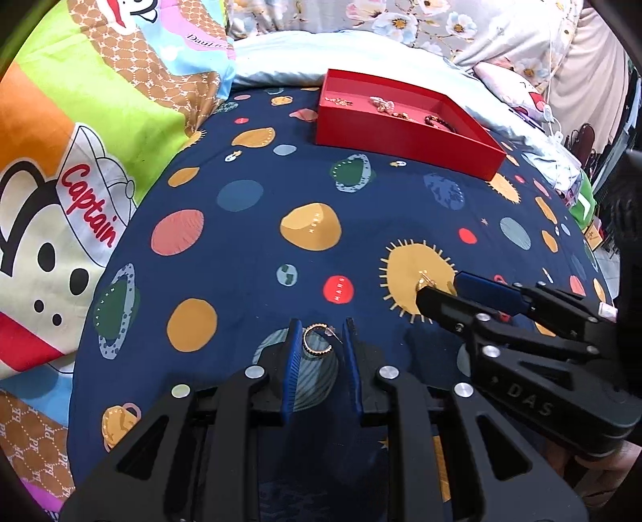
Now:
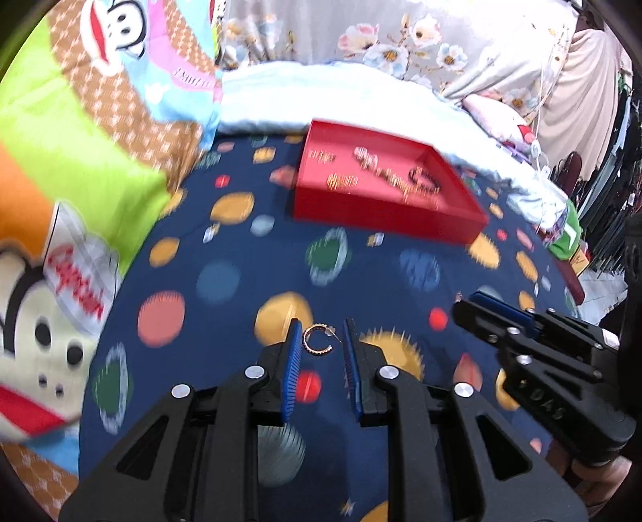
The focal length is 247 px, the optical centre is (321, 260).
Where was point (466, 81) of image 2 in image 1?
[477, 49]
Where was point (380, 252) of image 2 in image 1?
[404, 172]
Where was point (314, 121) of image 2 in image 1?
[330, 70]
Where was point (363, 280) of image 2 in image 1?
[389, 195]
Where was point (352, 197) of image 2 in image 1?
[373, 120]
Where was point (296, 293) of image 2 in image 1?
[321, 204]
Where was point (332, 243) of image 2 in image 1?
[356, 162]
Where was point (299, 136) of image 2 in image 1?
[314, 87]
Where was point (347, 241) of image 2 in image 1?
[370, 163]
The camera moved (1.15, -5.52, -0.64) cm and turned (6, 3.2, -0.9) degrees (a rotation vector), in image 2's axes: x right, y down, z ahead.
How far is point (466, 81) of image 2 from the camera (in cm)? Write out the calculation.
Same point in image 1: (477, 49)
Lens distortion: too large to triangulate
Depth ~ 85.1 cm
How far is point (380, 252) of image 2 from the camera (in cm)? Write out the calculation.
Same point in image 1: (404, 172)
Lens distortion: too large to triangulate
Depth ~ 26.0 cm
